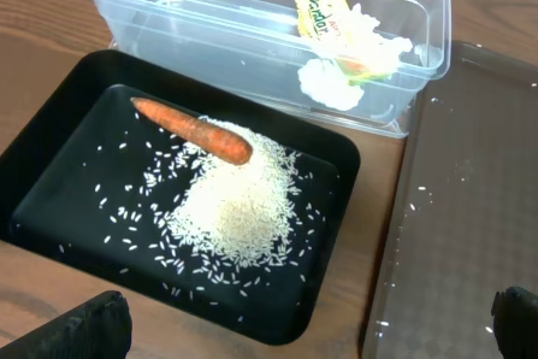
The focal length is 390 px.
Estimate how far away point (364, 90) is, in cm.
36.3
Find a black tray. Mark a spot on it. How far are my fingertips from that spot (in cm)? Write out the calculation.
Where the fingertips would meet: at (305, 310), depth ≈ 9.5 cm
Black tray: at (33, 206), depth ≈ 32.9 cm
Forward = object depth − fingertip depth = 32.9 − 9.5 = 23.4 cm
Right of the fingertips ≈ -23.4 cm
Down from the fingertips ≈ -0.4 cm
Straight-line distance = √(forward² + right² + down²) = √(23.4² + (-23.4)² + (-0.4)²) = 33.1 cm
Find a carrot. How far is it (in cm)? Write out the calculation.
Pixel: (217, 140)
Edge pixels: (131, 97), (250, 157)
Size in pixels = √((250 − 131)² + (157 − 97)²) = 133 px
Physical size ≈ 13.1 cm
Depth = focal length × physical size / size in pixels = 390 × 13.1 / 133 = 38.4 cm
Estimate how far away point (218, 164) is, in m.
0.37
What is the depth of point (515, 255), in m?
0.37
